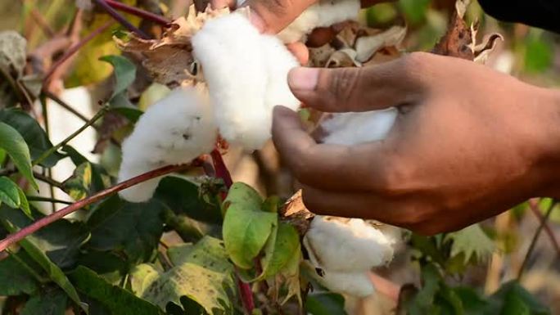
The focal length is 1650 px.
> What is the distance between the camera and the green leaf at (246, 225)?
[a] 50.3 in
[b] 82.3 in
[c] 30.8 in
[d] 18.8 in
c
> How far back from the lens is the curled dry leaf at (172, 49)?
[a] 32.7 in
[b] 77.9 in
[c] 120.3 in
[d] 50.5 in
a
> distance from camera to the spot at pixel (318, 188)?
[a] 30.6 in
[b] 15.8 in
a
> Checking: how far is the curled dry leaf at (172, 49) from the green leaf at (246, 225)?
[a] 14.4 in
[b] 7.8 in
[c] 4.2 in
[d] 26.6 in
c
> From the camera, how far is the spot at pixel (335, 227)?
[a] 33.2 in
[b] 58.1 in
a
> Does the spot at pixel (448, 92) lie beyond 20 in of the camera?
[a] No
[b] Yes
b
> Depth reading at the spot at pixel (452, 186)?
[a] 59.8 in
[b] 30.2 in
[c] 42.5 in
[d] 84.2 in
b
